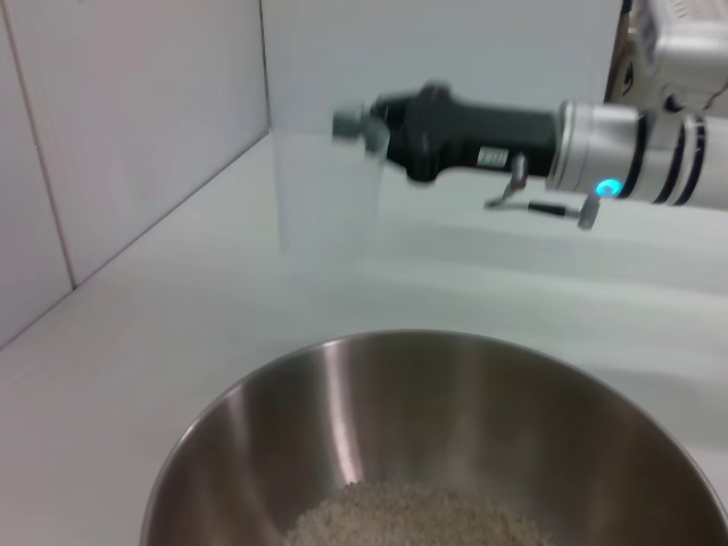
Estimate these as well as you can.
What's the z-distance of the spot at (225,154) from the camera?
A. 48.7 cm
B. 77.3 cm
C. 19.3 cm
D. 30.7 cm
B
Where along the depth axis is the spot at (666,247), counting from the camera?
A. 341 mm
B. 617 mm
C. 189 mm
B
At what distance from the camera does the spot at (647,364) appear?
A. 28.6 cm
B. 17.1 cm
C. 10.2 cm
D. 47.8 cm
D
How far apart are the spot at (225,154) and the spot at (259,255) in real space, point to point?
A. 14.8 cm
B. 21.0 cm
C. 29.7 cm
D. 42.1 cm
B
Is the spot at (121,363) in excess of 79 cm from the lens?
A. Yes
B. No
B
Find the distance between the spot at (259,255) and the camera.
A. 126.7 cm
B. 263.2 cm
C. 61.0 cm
C
